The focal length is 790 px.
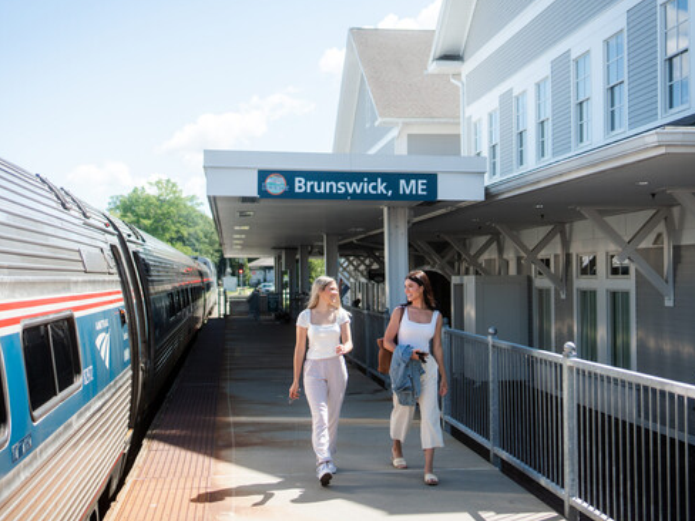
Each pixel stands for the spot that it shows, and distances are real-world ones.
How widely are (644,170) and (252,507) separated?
15.5 feet

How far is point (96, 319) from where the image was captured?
636 centimetres

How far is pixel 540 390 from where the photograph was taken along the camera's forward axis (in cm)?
624

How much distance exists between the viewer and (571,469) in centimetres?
555

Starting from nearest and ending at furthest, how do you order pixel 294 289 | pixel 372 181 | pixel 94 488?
pixel 94 488
pixel 372 181
pixel 294 289

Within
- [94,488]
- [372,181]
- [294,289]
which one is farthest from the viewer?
[294,289]

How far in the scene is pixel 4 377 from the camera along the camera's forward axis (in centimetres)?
368

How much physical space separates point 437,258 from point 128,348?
13.1 metres

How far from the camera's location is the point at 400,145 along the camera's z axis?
25.6 metres

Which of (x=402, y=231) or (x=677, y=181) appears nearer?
(x=677, y=181)

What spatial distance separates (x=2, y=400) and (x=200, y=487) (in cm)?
309

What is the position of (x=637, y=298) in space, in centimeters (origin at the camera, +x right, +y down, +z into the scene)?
(435, 57, 1185)

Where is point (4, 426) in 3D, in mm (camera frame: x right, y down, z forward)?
(-1573, 762, 3608)

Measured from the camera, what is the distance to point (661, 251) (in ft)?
36.7

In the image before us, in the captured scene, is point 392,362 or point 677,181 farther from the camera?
point 677,181

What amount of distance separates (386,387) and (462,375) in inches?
146

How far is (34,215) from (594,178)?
556 centimetres

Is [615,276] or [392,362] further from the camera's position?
[615,276]

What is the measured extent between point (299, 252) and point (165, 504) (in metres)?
24.1

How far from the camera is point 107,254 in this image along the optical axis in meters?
7.64

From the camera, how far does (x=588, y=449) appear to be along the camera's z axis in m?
5.33

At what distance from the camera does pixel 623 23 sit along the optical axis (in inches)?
492

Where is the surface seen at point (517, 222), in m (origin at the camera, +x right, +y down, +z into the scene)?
(3.15, -0.70, 14.65)
